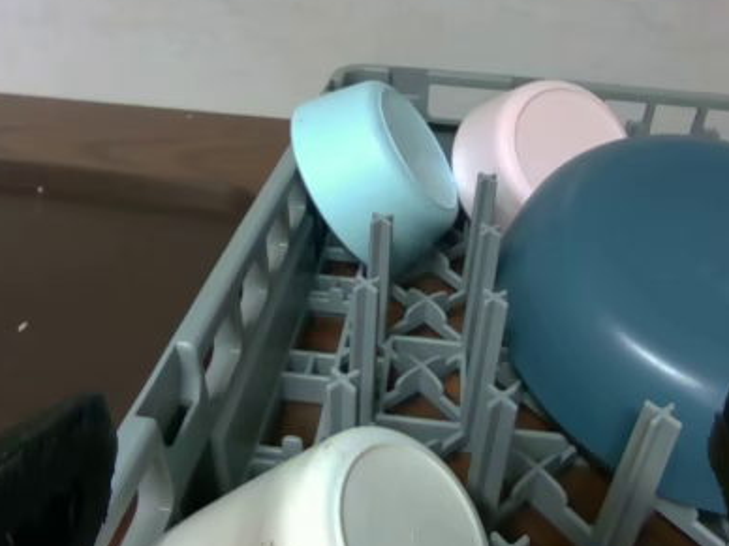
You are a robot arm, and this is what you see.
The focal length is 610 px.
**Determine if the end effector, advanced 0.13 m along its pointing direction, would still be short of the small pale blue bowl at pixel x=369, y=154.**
yep

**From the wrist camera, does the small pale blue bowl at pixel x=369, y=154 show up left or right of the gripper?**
left

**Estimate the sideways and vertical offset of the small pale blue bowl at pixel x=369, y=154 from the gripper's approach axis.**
left: 0.020 m, down: 0.033 m

